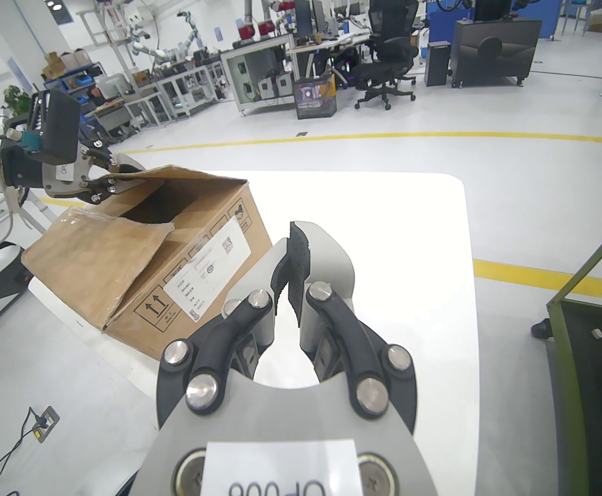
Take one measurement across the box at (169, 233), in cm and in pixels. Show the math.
Actual span ≈ 22.1 cm
Edges: (85, 319), (224, 178)
Apparent span = √((224 - 85)² + (319 - 178)²) = 198 px
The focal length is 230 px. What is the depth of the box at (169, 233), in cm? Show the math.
Distance = focal length · actual span / apparent span = 230 · 22.1 / 198 = 25.7 cm
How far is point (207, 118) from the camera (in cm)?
393.5
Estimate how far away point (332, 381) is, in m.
0.06
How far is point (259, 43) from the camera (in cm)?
280.0
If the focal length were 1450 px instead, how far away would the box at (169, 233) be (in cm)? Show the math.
Distance = focal length · actual span / apparent span = 1450 · 22.1 / 198 = 161.8 cm
